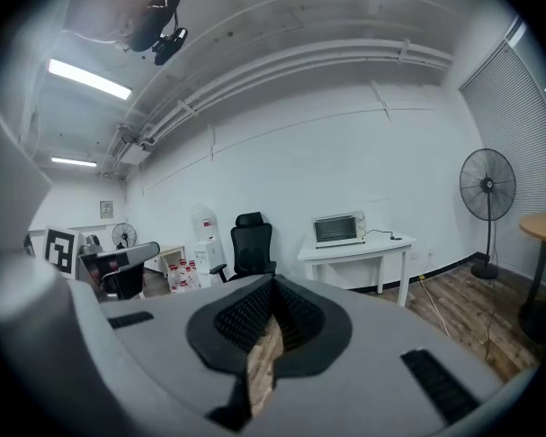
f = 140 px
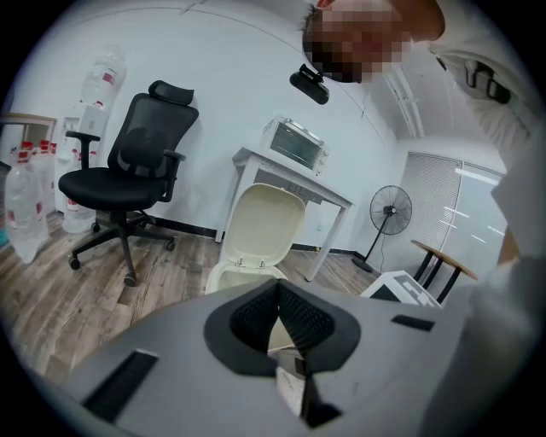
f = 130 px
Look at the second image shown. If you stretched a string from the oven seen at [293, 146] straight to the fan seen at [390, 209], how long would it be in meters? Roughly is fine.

approx. 1.9 m

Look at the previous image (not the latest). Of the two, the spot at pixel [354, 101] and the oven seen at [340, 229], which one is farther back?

the spot at pixel [354, 101]

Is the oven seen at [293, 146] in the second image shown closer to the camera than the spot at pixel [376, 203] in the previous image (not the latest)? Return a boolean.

true

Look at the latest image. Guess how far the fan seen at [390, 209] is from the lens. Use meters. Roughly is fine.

approx. 1.6 m

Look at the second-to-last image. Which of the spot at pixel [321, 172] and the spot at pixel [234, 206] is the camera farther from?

the spot at pixel [234, 206]

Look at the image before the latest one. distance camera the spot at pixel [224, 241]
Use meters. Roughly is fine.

approx. 1.9 m

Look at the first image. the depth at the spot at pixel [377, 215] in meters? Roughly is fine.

approx. 1.2 m

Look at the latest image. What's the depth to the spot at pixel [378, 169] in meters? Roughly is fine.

approx. 1.8 m

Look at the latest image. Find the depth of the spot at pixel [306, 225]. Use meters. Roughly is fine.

approx. 1.5 m

